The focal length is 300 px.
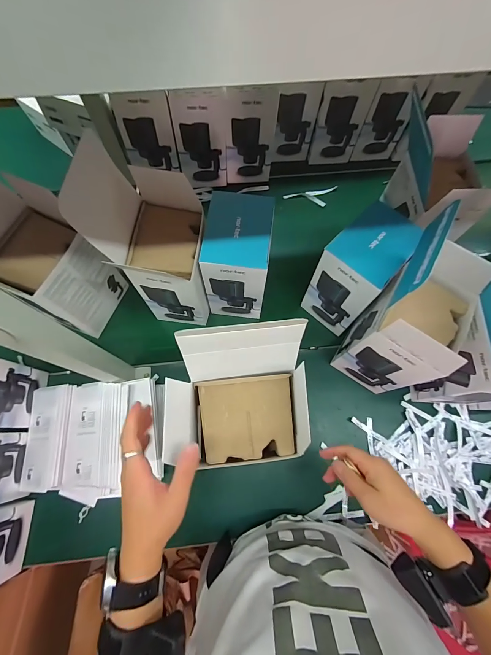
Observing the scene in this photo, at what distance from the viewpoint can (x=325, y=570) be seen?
33.6cm

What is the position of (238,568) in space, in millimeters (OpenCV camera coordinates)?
(-9, 327, 402)

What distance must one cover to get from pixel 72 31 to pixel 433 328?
522 mm

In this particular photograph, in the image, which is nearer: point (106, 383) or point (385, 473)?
point (385, 473)

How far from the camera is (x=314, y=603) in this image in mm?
303

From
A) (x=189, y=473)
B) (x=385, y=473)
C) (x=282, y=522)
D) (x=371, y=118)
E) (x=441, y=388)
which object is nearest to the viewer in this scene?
(x=189, y=473)

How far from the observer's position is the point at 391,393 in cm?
64.8

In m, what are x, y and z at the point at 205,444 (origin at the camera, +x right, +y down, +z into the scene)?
(-0.054, 0.160, 0.404)

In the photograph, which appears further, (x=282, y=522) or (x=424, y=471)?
(x=424, y=471)

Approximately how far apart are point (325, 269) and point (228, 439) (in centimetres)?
33.5

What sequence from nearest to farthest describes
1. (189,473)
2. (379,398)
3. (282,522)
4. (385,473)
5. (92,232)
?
(189,473)
(385,473)
(92,232)
(282,522)
(379,398)

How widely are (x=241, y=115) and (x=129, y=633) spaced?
838 mm

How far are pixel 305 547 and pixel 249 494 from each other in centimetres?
20.5

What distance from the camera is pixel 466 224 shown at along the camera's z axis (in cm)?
54.8

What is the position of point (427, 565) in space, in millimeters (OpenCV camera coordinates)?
(213, 279, 347)

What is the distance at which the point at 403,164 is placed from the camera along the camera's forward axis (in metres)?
0.587

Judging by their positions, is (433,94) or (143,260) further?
(433,94)

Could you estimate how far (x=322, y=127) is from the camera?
0.748 metres

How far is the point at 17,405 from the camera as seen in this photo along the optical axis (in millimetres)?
556

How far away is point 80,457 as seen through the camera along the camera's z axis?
1.828 feet

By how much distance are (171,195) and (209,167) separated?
316 mm

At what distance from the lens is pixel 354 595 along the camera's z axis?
0.302 m

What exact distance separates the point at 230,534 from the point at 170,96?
848 millimetres
